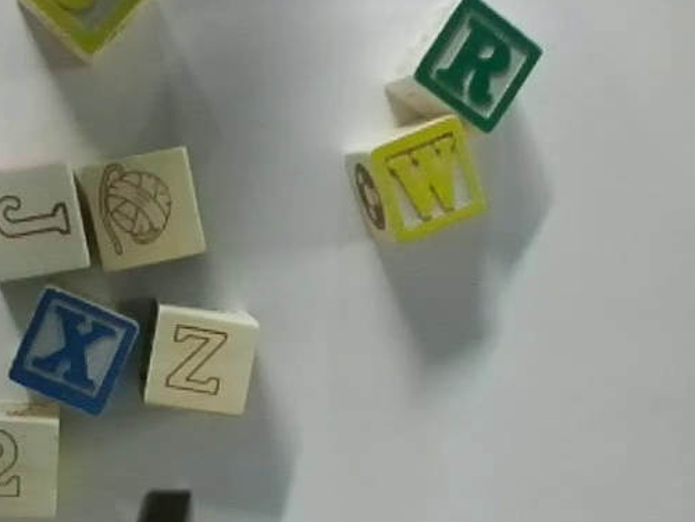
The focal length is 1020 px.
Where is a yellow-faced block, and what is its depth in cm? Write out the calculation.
Pixel: (416, 180)
Edges: (398, 134), (435, 231)
Size in the image = √((435 - 398)² + (231 - 134)²) = 104 px
Actual size ≈ 3.0 cm
Depth = focal length · actual size / size in the image = 1020 · 3.0 / 104 = 29.4 cm
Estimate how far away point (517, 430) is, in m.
0.35
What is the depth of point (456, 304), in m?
0.34
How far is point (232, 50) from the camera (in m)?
0.31
